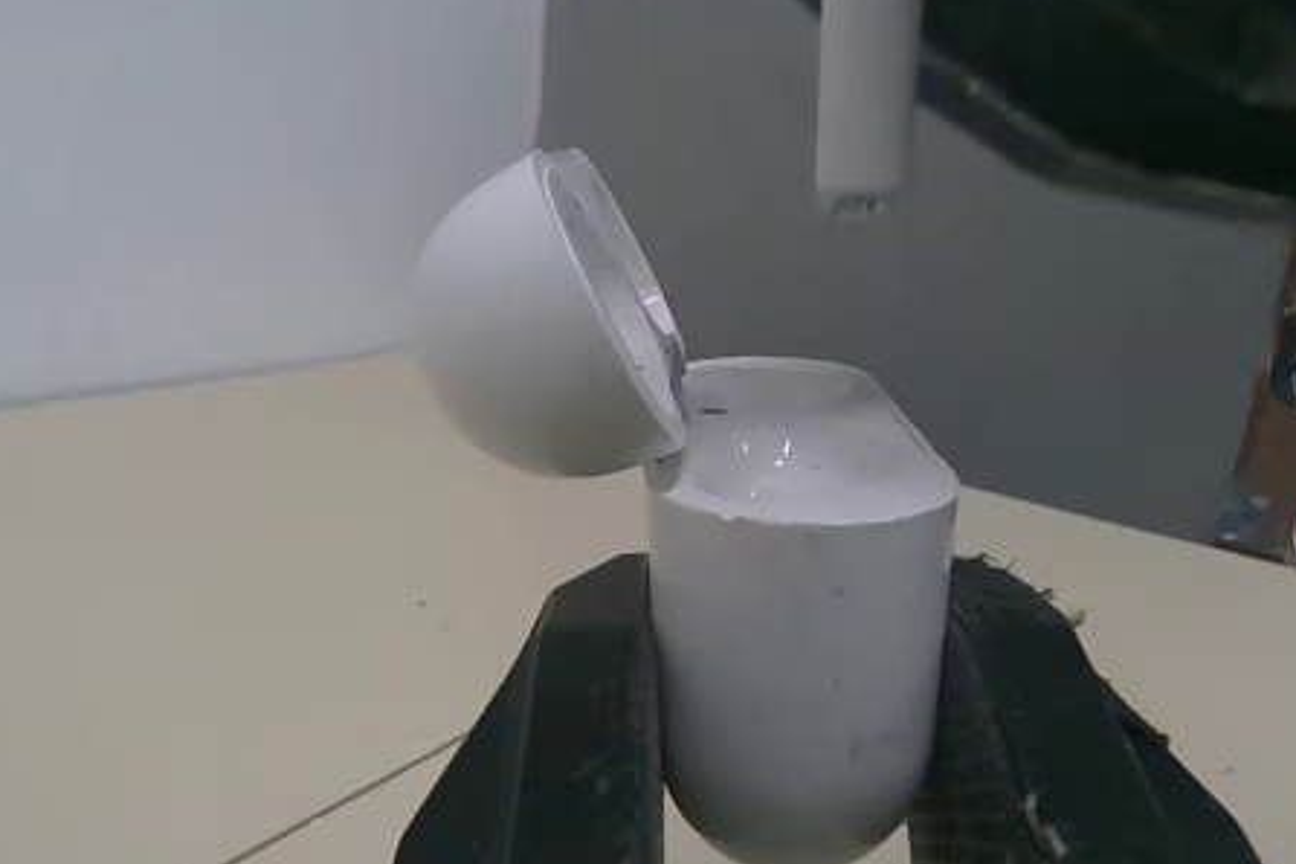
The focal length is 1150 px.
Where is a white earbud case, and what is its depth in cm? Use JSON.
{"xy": [798, 671], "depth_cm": 7.1}
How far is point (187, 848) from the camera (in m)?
0.263
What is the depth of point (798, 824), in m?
0.077
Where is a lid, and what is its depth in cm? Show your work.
Pixel: (523, 320)
Endpoints: (470, 193), (614, 471)
Size in pixels = √((614 − 470)² + (471 − 193)²) = 313 px
Real size ≈ 2.0 cm
Distance from the camera = focal length × real size / size in pixels = 1150 × 2.0 / 313 = 7.3 cm
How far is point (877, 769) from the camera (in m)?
0.076
